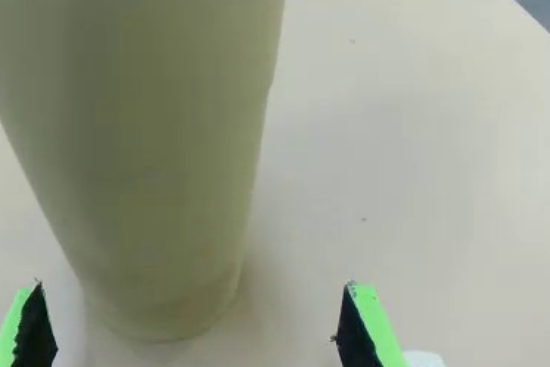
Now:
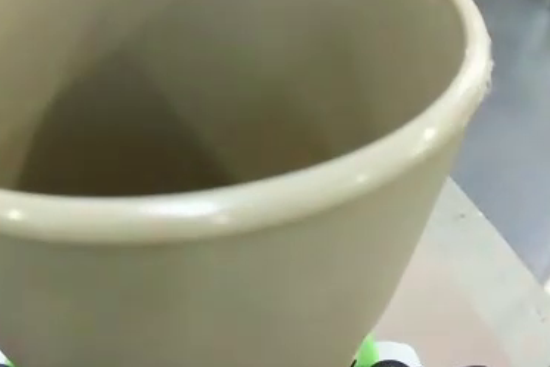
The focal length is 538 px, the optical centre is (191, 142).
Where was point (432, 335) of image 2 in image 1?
[544, 96]
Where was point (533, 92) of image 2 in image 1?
out of view
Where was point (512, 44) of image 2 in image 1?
out of view
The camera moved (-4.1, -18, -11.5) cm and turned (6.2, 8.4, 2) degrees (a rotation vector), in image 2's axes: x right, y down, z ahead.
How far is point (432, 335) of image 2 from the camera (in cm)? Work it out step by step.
In image 1: (544, 96)
Lens distortion: too large to triangulate
Estimated depth ≈ 43.9 cm
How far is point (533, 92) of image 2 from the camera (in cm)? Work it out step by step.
In image 1: out of view, so can't triangulate
Estimated depth ≈ 244.3 cm
